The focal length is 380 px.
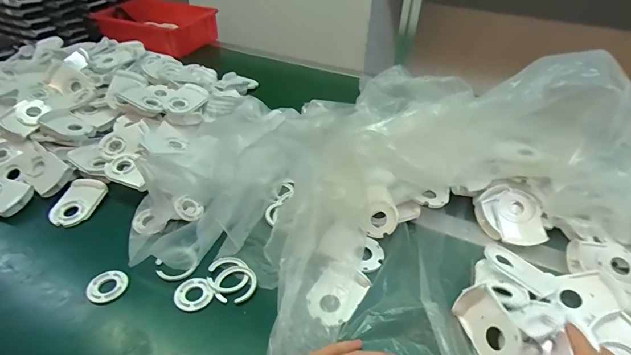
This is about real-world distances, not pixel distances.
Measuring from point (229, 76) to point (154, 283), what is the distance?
0.586 meters

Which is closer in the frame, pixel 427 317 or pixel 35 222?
pixel 427 317

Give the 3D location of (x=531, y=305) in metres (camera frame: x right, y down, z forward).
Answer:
(0.241, 0.143, 0.424)

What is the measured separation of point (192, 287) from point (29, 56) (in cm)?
72.0

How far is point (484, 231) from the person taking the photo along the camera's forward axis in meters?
0.551

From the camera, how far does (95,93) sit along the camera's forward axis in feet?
2.288

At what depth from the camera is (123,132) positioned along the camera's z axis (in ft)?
2.100

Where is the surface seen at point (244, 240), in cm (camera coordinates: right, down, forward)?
(-9.8, 8.7, 52.2)

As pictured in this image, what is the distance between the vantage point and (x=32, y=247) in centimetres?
51.8

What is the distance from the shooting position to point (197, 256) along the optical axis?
1.606 feet

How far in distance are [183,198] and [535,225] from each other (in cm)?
50.6

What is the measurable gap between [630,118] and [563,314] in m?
0.258

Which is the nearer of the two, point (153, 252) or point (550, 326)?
point (550, 326)

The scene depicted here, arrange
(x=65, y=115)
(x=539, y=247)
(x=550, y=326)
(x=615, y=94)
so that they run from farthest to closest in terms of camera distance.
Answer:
(x=65, y=115)
(x=539, y=247)
(x=615, y=94)
(x=550, y=326)

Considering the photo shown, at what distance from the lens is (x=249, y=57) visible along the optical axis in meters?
1.263

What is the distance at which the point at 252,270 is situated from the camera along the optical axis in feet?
1.579

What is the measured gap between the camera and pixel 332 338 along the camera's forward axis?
0.411 meters

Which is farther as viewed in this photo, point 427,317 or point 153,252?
point 153,252

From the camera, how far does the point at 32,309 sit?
1.464 feet

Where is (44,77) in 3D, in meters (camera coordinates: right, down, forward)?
(-0.520, -0.193, 0.729)

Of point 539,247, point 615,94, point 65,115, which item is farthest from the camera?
point 65,115

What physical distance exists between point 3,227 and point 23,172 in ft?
0.317

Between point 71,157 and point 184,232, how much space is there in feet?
0.913
